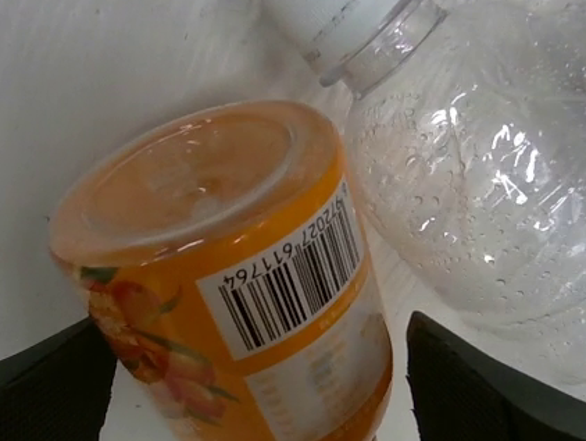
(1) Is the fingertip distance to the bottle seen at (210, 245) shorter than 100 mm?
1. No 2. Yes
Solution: 2
